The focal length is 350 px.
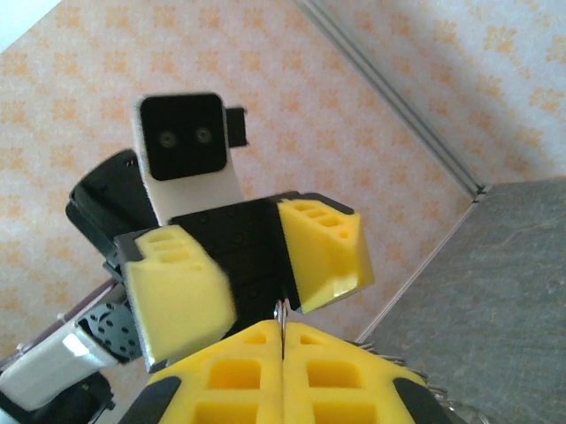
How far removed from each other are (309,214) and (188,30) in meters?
0.733

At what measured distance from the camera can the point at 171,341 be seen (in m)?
0.112

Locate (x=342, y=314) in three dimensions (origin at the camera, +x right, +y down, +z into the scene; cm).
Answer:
(13.4, 25.1, 82.6)

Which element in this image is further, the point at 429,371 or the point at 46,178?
the point at 46,178

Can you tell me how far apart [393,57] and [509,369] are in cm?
61.7

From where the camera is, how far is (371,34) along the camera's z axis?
2.413 feet

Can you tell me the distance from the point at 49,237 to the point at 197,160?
2.257ft

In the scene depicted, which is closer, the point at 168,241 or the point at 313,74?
the point at 168,241

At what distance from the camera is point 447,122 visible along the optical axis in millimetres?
775

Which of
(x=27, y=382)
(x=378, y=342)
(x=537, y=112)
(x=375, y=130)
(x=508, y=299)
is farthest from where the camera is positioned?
(x=375, y=130)

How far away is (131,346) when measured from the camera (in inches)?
10.96

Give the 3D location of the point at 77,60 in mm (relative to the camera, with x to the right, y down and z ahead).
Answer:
(-432, -308, 707)

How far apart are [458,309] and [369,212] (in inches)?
12.11

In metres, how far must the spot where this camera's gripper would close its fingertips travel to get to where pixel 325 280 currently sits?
0.057

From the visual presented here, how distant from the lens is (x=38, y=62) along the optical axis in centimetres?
69.5

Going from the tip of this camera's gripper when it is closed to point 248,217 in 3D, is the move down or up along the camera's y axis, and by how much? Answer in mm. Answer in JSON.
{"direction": "up", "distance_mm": 30}

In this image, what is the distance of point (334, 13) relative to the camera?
30.36 inches

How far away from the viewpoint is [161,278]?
114 mm

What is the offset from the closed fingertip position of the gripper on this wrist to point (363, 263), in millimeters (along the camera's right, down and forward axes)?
(30, -14, 40)

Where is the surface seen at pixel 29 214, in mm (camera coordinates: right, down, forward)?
(-525, 10, 699)

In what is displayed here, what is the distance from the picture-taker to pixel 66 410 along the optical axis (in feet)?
1.331

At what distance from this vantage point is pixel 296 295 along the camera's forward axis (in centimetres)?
17.8

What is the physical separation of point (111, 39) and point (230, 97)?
269mm

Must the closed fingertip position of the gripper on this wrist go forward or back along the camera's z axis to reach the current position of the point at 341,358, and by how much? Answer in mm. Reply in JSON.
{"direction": "back", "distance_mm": 22}

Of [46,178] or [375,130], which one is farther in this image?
[375,130]

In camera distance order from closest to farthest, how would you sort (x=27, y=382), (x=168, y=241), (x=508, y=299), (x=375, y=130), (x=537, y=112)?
(x=168, y=241) → (x=27, y=382) → (x=508, y=299) → (x=537, y=112) → (x=375, y=130)

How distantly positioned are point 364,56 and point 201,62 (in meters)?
0.371
